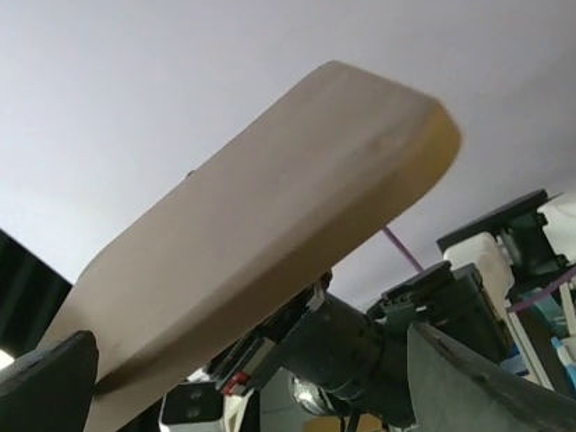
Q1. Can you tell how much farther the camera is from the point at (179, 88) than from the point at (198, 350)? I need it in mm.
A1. 530 mm

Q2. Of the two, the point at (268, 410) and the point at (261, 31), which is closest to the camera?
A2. the point at (261, 31)

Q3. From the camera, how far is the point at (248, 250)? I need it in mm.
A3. 136 mm

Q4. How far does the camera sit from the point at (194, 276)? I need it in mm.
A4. 147 mm

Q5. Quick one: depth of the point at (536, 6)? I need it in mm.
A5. 630 mm

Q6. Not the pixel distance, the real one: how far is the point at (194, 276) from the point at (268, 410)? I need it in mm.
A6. 2641 mm

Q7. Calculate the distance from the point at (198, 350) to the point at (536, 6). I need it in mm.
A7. 634 mm

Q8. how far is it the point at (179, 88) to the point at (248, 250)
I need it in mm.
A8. 564 mm

